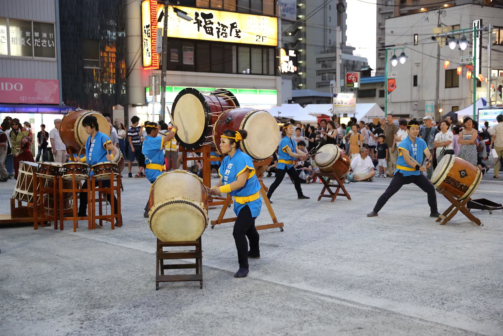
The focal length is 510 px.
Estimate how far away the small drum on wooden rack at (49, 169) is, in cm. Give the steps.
Edges: (38, 166), (61, 167)
Physical size ~ 34.6 cm
Apparent size = sqrt((61 - 38)**2 + (167 - 166)**2) = 23 px
Distance from the camera = focal length * physical size / apparent size = 510 * 34.6 / 23 = 767.2 cm
